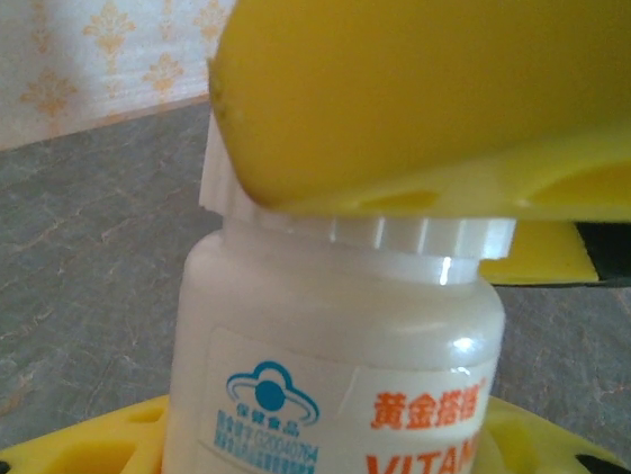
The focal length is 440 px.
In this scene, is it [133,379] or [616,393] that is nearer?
[133,379]

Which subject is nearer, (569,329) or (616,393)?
(616,393)

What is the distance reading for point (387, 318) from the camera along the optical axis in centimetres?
5.2

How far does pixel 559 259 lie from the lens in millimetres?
95

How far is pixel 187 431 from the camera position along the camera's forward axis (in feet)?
0.197

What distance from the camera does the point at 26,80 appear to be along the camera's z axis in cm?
42.4

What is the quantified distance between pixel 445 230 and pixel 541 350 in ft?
1.534

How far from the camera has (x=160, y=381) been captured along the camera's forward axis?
1.016 ft

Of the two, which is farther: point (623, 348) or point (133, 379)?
point (623, 348)

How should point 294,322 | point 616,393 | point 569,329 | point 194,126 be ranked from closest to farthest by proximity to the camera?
point 294,322 < point 616,393 < point 569,329 < point 194,126

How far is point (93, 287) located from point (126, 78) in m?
0.286

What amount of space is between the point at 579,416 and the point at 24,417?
0.448 m

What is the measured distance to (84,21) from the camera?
0.436 m

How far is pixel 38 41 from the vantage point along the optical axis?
0.412 meters

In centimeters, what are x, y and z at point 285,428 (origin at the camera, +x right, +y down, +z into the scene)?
(-0.4, 2.3, 5.4)

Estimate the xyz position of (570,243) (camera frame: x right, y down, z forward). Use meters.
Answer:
(0.054, 0.001, 0.096)

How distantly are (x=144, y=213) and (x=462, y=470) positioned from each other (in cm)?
40.8

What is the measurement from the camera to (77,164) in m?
0.439

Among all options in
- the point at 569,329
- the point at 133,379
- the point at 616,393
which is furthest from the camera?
the point at 569,329

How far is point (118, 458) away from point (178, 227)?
36.8cm

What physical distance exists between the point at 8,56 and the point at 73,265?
217 millimetres

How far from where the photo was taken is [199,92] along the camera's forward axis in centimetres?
61.5

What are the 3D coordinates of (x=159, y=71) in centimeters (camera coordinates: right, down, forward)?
(-19.5, -20.6, 54.3)
